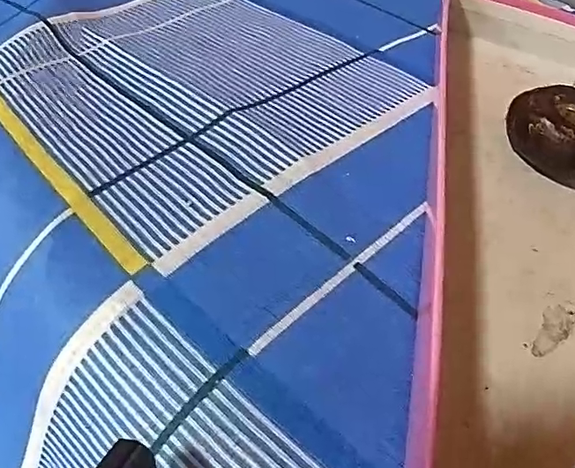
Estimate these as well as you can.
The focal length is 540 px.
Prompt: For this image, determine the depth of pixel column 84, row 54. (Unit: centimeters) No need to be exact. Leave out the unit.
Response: 24

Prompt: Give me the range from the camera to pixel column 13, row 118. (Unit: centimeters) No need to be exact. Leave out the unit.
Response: 20

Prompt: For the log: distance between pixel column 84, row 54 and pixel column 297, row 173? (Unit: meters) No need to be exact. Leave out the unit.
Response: 0.13

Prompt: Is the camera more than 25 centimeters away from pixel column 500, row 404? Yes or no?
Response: No.

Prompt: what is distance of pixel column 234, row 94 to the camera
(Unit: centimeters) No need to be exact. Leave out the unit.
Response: 22

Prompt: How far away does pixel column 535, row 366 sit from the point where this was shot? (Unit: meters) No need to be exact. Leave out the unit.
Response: 0.14

